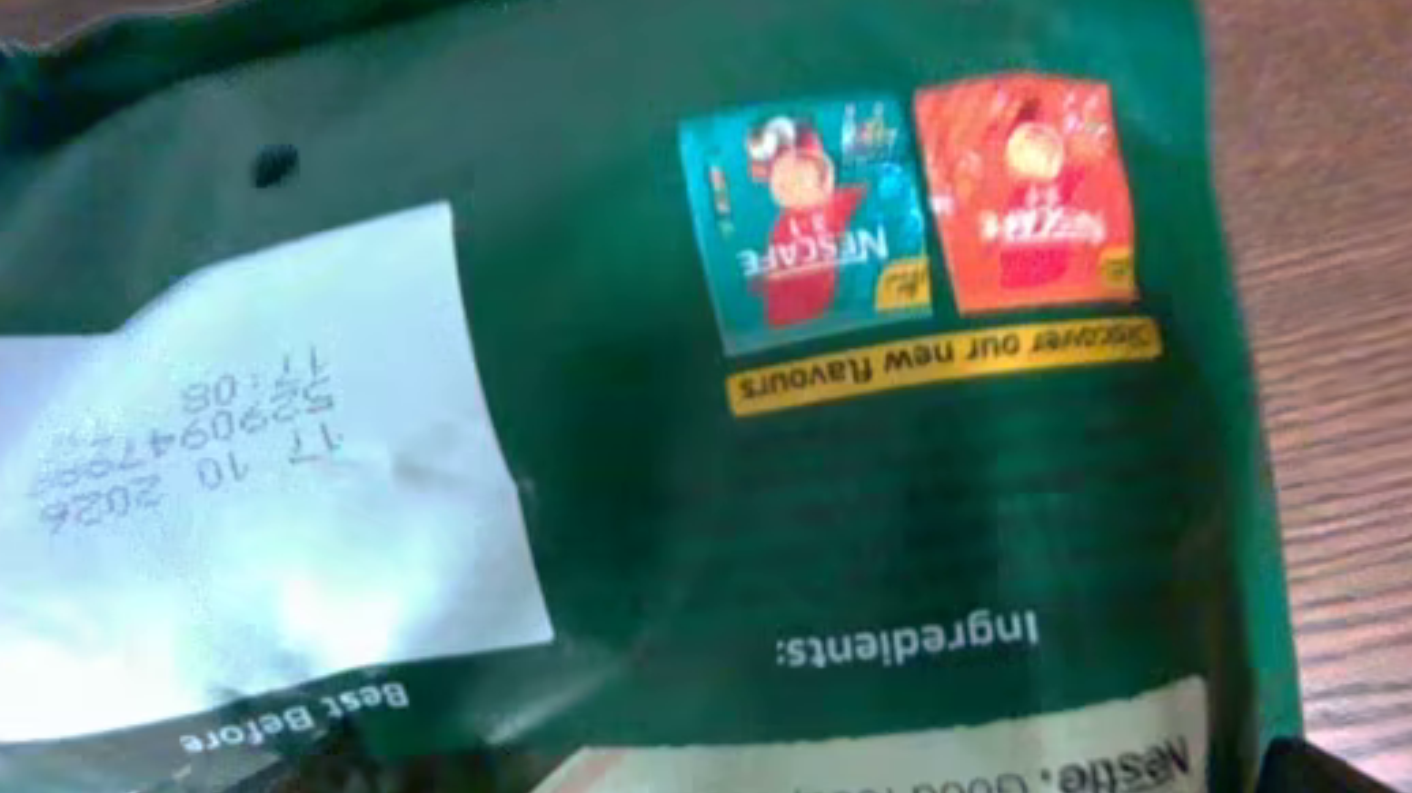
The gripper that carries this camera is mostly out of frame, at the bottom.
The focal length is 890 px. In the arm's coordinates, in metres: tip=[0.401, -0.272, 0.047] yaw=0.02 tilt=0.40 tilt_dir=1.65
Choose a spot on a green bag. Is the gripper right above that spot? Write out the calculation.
Green bag: at (772, 565)
Spot straight below the gripper: (813, 783)
Error right in the picture ≈ -0.003 m
Error up in the picture ≈ 0.025 m
Picture right, in the arm's axes = (cos(yaw), sin(yaw)) = (cos(0.02), sin(0.02)) = (1.000, 0.020)
Picture up, in the arm's axes = (-sin(yaw), cos(yaw)) = (-0.020, 1.000)
Move = error right * picture right + error up * picture up = -0.003 * (1.000, 0.020) + 0.025 * (-0.020, 1.000) = (-0.004, 0.025) m
Target = tip + move = (0.401, -0.272) + (-0.004, 0.025) = (0.397, -0.247) m
Distance to move = sqrt((-0.004)^2 + 0.025^2) = 0.025 m
Lined up (within 0.02 m)? 0.025 >= 0.02, so no
